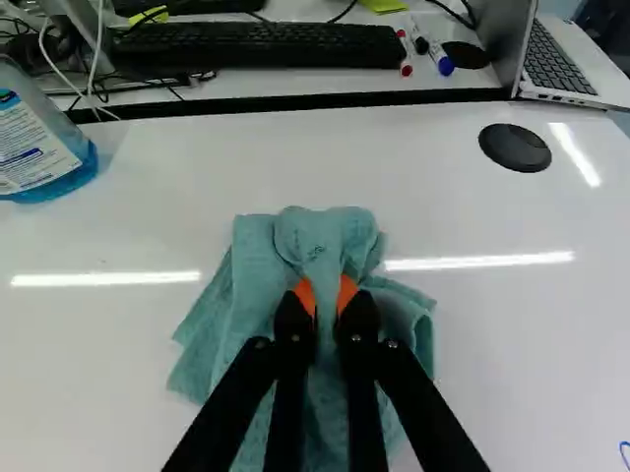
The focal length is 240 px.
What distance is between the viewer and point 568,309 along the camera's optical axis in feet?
0.664

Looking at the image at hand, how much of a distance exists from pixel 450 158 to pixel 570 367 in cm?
23.3

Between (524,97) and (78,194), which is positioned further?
(524,97)

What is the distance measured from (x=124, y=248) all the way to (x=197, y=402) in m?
0.163

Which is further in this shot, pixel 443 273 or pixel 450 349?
pixel 443 273

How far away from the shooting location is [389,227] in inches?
9.50

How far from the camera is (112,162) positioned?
27.9 cm

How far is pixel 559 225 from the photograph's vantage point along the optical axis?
243 millimetres

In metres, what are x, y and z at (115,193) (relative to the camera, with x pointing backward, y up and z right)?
(-0.258, 0.058, -0.231)

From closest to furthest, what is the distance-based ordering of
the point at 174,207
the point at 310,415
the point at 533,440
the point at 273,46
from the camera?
the point at 310,415 < the point at 533,440 < the point at 174,207 < the point at 273,46

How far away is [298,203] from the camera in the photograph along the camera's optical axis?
0.834 ft

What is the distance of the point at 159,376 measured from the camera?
177 millimetres

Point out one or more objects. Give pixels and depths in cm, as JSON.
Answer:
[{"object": "green towel", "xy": [251, 275], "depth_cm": 17.1}, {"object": "keyboard", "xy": [261, 45], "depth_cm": 34.0}, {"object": "laptop", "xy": [561, 59], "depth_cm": 36.5}]

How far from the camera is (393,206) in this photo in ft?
0.834

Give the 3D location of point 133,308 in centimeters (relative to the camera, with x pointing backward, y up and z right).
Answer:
(-20.1, -5.4, -16.4)

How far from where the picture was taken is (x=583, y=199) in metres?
0.259

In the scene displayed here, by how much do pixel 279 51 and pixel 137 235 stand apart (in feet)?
1.049

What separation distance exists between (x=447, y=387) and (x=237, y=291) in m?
0.172
